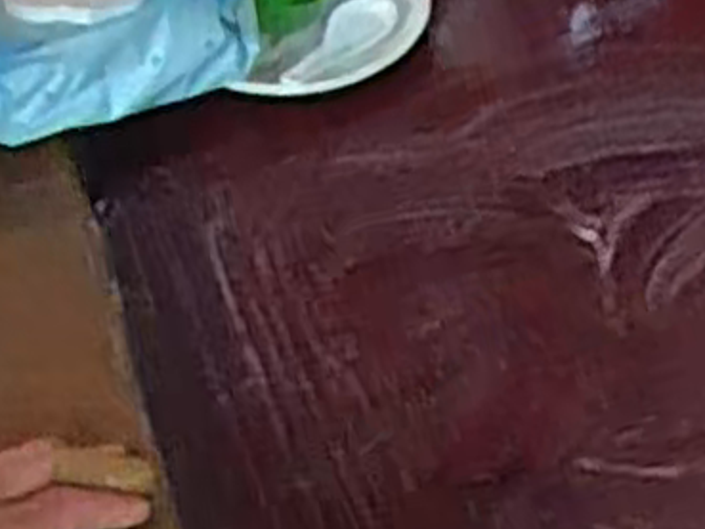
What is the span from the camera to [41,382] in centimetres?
65.9

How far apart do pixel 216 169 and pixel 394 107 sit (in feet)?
0.35

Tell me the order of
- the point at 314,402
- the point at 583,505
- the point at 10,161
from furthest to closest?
the point at 10,161
the point at 314,402
the point at 583,505

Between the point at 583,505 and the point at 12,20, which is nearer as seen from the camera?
the point at 583,505

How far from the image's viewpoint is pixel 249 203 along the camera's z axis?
77.4 centimetres

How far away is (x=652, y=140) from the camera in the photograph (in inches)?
31.35

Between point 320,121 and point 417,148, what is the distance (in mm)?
58

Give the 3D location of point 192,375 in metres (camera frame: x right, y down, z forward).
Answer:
(-0.082, 0.057, 0.725)

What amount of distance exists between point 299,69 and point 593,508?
315 millimetres

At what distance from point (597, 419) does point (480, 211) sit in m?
0.16

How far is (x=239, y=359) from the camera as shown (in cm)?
70.9

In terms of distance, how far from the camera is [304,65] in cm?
82.3

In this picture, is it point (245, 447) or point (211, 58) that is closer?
point (245, 447)

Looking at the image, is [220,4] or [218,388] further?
[220,4]

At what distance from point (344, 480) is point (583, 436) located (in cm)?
10.8

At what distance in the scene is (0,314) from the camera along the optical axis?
688 millimetres

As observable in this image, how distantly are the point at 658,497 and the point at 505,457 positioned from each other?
0.215 ft

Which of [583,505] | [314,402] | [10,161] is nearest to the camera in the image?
[583,505]

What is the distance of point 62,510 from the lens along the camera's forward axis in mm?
548

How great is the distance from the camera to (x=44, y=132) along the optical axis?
0.78 m

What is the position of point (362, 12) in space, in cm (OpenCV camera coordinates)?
(0.6, -15.4, 86.0)

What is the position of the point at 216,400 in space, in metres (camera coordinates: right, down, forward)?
(-0.067, 0.067, 0.703)

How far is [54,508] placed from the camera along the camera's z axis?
545mm
